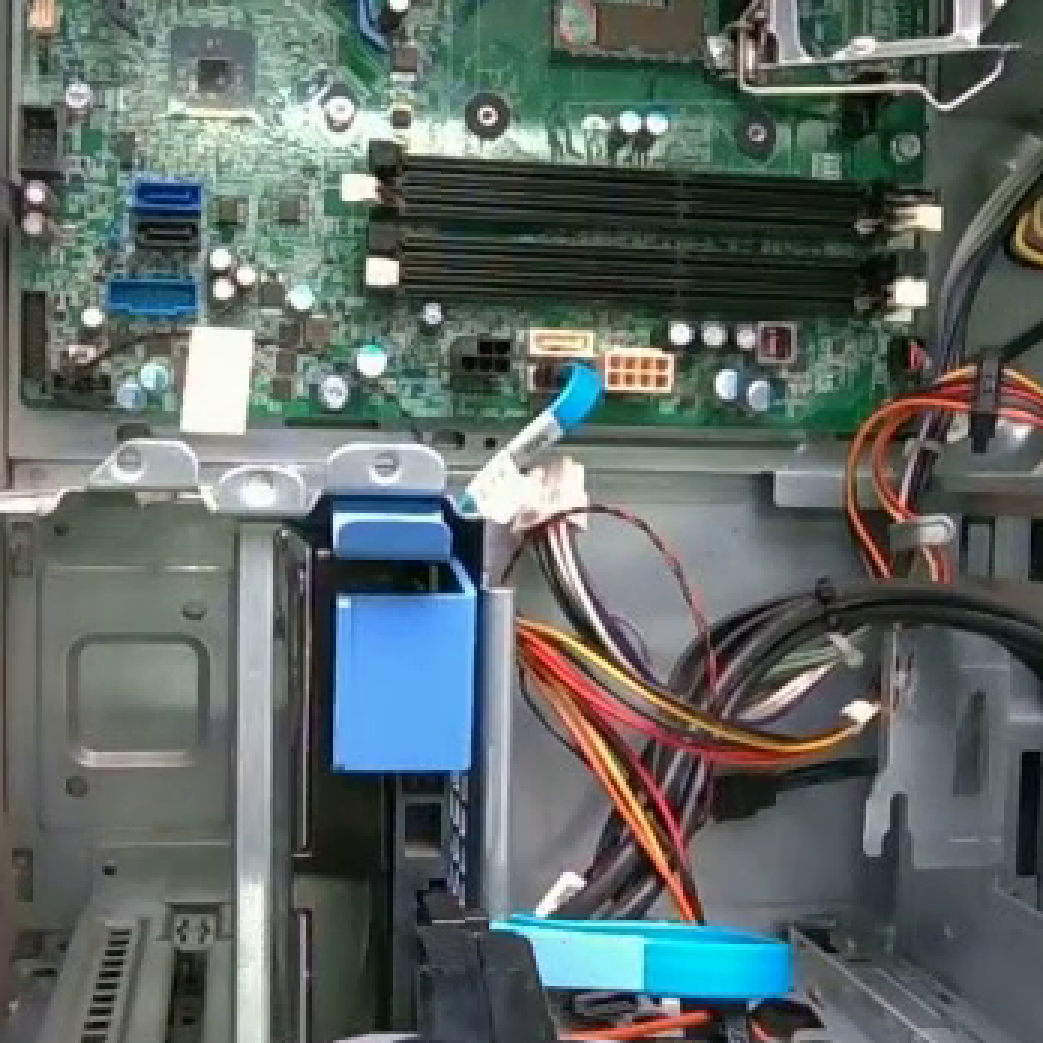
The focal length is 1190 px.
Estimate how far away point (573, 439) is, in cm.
32.6
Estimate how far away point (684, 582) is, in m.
0.335
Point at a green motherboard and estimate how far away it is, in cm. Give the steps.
Location: (376, 94)
Edges: (20, 104), (922, 113)
Apparent size = √((922 − 20)² + (113 − 104)²) = 902 px
Actual size ≈ 24.1 cm
Depth = focal length × actual size / apparent size = 1190 × 24.1 / 902 = 31.8 cm
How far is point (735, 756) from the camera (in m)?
0.266
